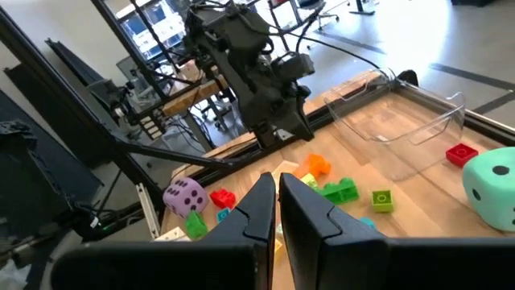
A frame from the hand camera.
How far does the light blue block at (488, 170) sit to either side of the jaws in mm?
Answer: 292 to the right
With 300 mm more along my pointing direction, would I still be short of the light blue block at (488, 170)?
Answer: No
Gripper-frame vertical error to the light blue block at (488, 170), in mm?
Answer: 95 down
